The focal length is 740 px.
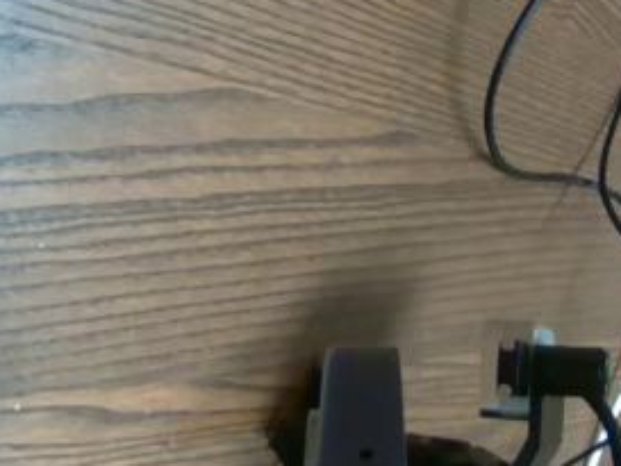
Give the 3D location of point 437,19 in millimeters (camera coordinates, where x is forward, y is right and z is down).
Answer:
(350, 59, -98)

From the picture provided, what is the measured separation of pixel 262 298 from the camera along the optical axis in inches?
12.67

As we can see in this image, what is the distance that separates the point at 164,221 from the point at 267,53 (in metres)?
0.075

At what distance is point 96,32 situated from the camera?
9.61 inches

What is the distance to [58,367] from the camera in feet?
0.864

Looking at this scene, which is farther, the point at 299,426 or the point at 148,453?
the point at 299,426

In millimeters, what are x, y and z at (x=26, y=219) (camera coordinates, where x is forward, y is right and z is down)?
(243, -92, -4)

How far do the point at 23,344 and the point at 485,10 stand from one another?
26.4 centimetres

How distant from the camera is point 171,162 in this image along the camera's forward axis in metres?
0.274

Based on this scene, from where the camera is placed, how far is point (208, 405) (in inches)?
12.44

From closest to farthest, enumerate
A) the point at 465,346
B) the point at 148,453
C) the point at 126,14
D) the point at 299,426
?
the point at 126,14 < the point at 148,453 < the point at 299,426 < the point at 465,346

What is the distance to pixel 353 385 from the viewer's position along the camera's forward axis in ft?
0.329

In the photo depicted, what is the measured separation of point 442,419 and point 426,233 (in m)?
0.132

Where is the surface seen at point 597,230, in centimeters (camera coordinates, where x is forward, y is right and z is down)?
(51.9, 20.2, -0.1)

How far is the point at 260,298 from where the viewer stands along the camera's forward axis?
32.1 cm

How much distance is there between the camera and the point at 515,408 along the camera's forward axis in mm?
293

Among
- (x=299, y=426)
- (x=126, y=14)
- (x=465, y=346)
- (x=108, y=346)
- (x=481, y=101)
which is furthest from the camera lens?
(x=465, y=346)

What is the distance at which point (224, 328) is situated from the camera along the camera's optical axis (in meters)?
0.311

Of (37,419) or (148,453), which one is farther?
(148,453)

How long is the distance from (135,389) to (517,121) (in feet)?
0.836

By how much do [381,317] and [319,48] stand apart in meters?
0.143

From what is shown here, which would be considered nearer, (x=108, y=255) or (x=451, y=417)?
(x=108, y=255)

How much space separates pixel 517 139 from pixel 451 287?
91 millimetres
